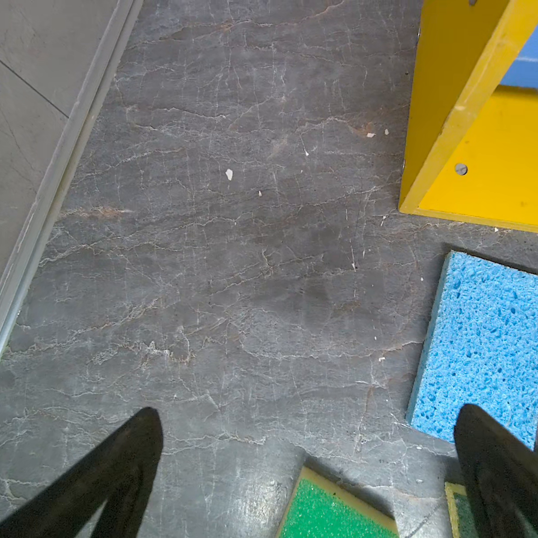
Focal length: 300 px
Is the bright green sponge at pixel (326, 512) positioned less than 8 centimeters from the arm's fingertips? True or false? False
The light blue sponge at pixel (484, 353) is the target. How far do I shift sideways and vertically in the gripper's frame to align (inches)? Right 4.9 inches, then down 2.5 inches
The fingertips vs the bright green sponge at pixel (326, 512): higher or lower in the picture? Higher
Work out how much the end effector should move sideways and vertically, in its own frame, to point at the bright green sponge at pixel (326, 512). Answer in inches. Right 0.5 inches, then down 5.2 inches
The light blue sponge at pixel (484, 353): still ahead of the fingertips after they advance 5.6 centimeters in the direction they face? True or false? True
